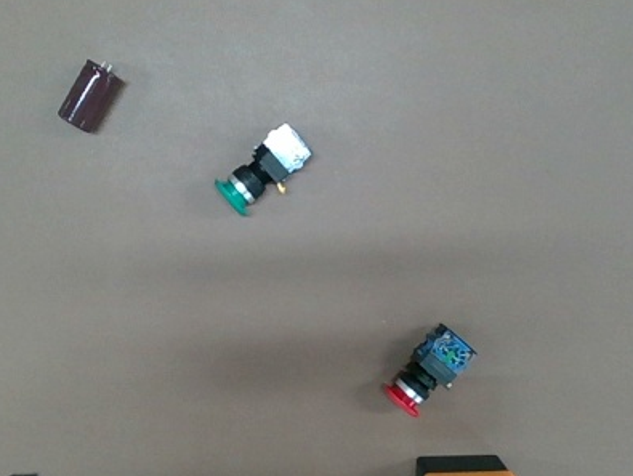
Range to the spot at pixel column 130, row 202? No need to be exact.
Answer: 52 centimetres.
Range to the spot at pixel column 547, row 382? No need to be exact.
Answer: 57 centimetres.
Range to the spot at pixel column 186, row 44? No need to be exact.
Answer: 51 centimetres.
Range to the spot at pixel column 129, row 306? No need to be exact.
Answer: 53 centimetres.
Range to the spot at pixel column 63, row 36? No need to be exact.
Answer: 50 centimetres.
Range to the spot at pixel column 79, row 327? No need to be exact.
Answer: 53 centimetres.
